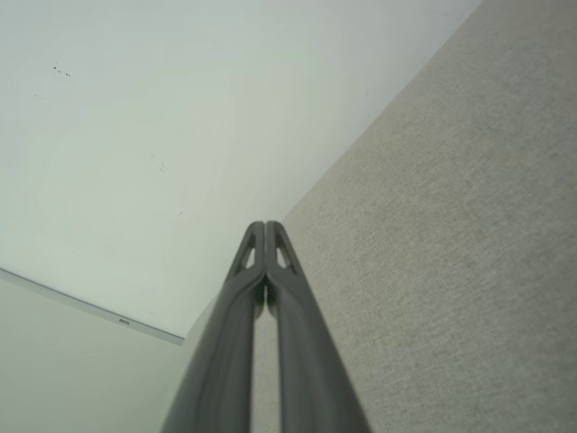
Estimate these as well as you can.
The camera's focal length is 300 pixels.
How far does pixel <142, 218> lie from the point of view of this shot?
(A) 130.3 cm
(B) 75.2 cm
(B)
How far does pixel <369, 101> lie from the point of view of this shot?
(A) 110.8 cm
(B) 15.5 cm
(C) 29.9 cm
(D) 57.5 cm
(D)
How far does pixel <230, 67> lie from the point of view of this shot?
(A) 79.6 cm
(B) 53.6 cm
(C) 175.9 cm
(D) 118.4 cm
(B)
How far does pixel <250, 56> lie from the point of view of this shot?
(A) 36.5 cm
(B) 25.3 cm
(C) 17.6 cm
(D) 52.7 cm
(D)
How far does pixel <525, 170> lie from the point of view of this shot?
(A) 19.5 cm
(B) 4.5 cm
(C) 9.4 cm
(A)
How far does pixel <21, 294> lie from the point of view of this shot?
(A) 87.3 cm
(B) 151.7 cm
(A)
